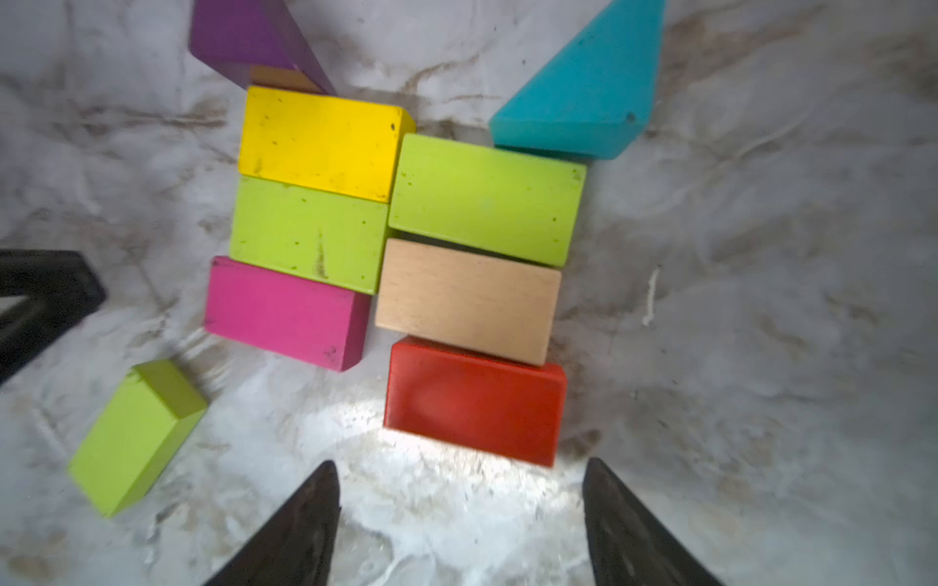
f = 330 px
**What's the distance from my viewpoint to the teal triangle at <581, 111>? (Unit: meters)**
Depth: 0.085 m.

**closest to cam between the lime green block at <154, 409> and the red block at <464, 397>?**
Going with the red block.

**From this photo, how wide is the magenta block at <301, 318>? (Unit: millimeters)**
The magenta block at <301, 318>: about 28 mm.

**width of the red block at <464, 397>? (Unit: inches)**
I'd say 1.1 in.

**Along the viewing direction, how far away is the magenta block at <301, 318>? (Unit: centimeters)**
Somewhere near 11.9 cm.

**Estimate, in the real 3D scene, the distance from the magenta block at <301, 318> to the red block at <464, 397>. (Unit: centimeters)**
Straight line: 6.5 cm.

